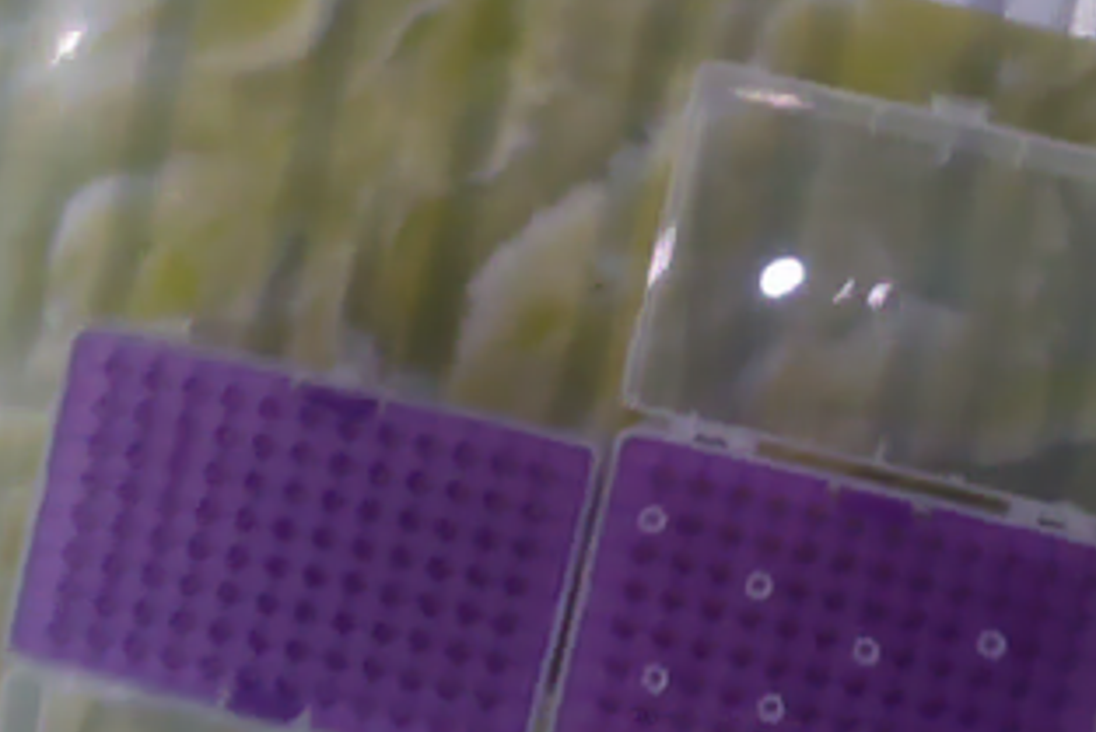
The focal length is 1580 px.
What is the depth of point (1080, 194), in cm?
39.5
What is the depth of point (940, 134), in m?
0.394
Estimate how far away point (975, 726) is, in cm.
35.7
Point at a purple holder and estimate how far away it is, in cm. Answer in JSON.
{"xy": [306, 541], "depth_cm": 36.1}
